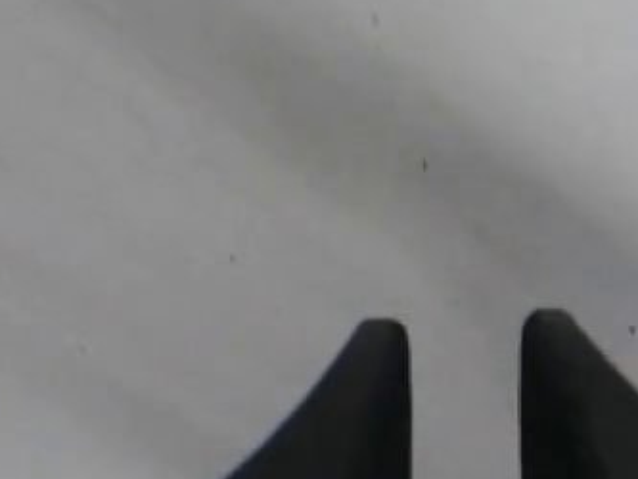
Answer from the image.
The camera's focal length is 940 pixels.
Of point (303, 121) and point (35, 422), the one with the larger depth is point (35, 422).
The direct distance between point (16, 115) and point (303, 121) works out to 5.5 cm.
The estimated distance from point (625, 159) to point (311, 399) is 10.2 cm.
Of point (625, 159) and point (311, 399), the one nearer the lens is point (311, 399).
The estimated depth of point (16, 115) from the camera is 18.9 cm.
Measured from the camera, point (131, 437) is 20.8 cm away.
